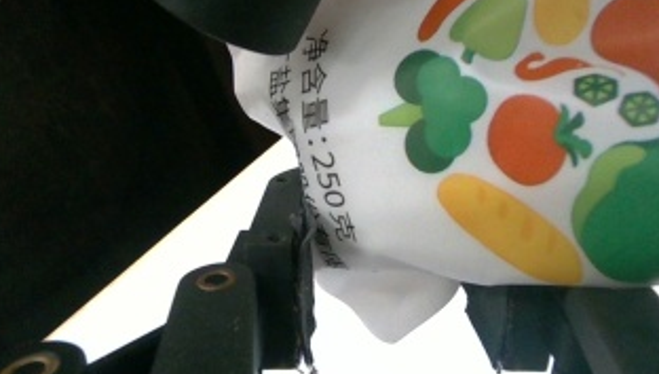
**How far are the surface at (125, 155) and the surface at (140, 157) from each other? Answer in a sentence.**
The 3D distance between the surface at (125, 155) and the surface at (140, 157) comes to 3.1 cm.

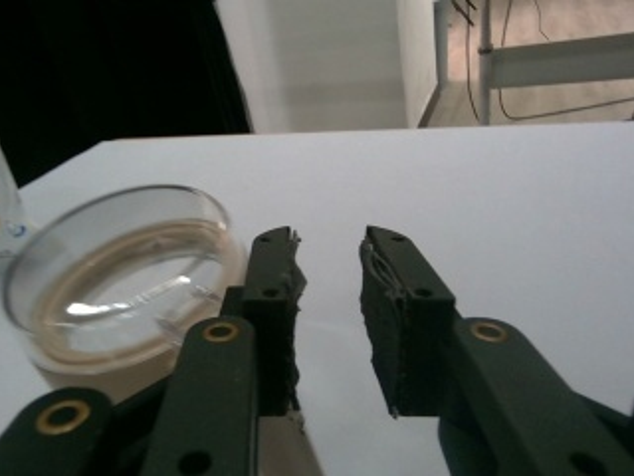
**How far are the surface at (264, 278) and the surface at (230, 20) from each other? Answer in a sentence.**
The 3D distance between the surface at (264, 278) and the surface at (230, 20) comes to 179.4 cm.

